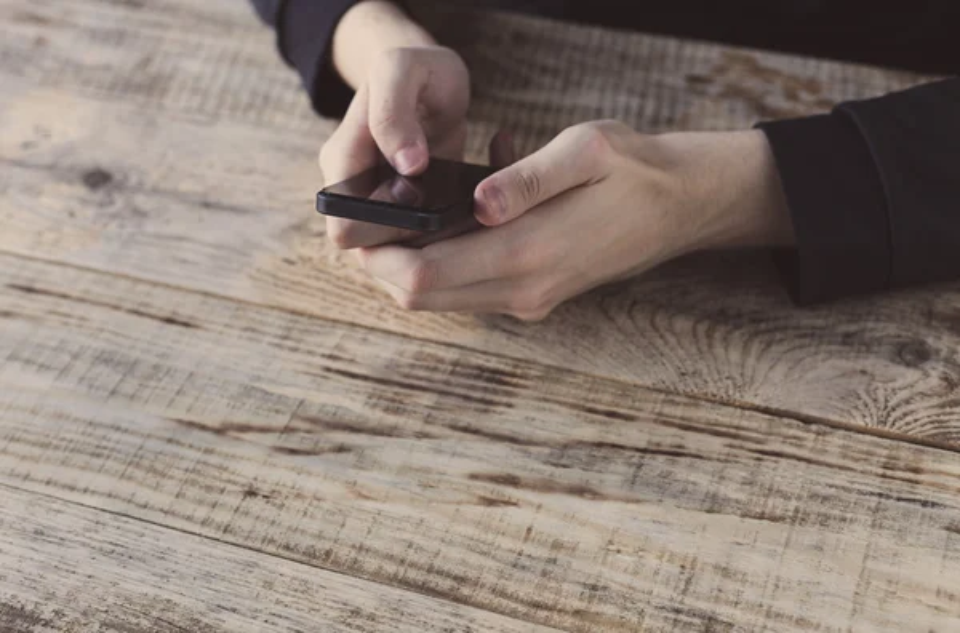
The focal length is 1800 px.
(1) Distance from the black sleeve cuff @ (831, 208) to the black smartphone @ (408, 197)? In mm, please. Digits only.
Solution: 230
